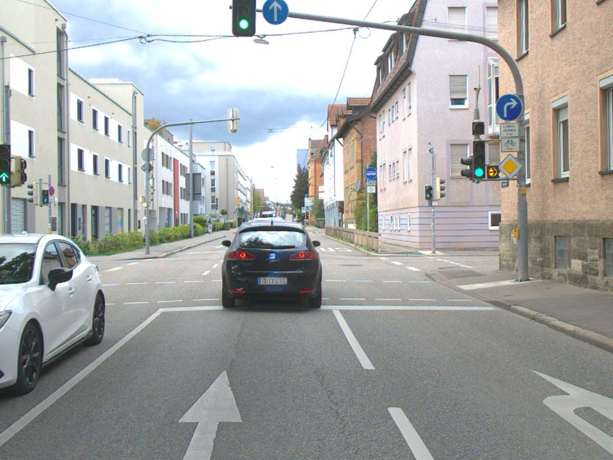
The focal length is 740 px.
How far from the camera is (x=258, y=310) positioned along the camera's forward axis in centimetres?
1231

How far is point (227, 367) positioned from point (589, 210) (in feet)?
30.6

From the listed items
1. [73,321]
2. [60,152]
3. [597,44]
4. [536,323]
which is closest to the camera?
[73,321]

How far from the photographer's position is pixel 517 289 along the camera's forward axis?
49.7 ft

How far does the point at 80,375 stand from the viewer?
7568 mm

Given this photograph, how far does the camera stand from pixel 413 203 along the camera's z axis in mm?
33436

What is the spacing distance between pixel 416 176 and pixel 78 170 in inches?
865

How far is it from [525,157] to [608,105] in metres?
4.77

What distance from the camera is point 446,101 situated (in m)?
31.8

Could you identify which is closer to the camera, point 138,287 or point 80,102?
point 138,287

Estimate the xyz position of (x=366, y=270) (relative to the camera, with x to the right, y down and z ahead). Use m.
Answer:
(1.74, 1.12, 21.29)

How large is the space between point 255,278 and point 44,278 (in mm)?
4508

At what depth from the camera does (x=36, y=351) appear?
22.7ft

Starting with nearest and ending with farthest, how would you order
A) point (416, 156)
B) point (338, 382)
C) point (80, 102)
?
point (338, 382) < point (416, 156) < point (80, 102)

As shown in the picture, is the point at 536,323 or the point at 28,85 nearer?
the point at 536,323

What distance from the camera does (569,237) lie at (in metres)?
15.3

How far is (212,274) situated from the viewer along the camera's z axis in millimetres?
20426

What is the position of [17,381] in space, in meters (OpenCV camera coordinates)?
(-2.70, 1.35, 6.91)

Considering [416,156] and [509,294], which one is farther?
[416,156]

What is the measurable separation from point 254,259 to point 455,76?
73.4ft

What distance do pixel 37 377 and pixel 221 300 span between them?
6.93 m

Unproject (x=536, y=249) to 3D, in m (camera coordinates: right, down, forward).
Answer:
(5.31, 0.43, 17.09)

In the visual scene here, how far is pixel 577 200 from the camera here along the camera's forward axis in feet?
48.9
